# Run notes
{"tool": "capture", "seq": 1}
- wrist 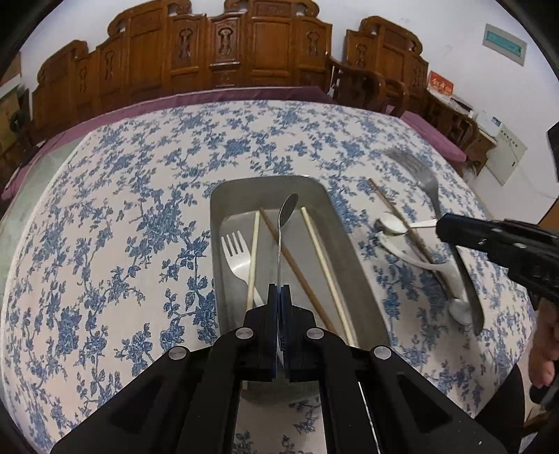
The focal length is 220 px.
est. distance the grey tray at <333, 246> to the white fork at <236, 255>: 10 centimetres
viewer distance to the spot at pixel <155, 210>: 26 centimetres
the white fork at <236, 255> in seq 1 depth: 22 centimetres
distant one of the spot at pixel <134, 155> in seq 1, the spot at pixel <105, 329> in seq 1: The spot at pixel <134, 155> in seq 1
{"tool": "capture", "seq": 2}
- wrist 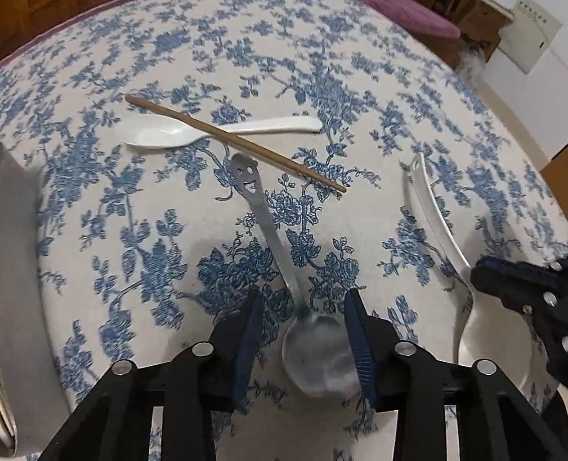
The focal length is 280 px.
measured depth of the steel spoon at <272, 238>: 16 centimetres
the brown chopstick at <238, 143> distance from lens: 18 centimetres
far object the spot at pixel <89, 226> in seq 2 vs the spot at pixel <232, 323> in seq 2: The spot at pixel <89, 226> in seq 2
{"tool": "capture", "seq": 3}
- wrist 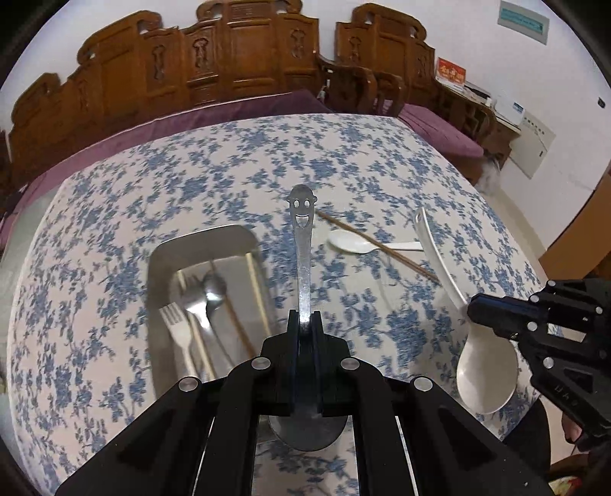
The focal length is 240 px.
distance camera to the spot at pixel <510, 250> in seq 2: 18 centimetres
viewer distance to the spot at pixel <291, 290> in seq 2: 15 centimetres
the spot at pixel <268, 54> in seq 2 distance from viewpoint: 25 centimetres
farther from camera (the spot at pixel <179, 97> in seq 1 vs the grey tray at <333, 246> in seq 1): The spot at pixel <179, 97> in seq 1
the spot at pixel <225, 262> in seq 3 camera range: 28 centimetres
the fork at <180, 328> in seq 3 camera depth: 22 centimetres
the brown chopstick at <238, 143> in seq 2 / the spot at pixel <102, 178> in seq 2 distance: 11 centimetres
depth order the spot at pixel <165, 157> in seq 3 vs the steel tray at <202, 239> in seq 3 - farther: The spot at pixel <165, 157> in seq 3
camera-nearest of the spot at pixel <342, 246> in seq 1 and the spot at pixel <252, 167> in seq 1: The spot at pixel <342, 246> in seq 1
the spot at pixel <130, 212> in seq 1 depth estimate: 25 centimetres
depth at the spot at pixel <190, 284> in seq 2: 15 centimetres
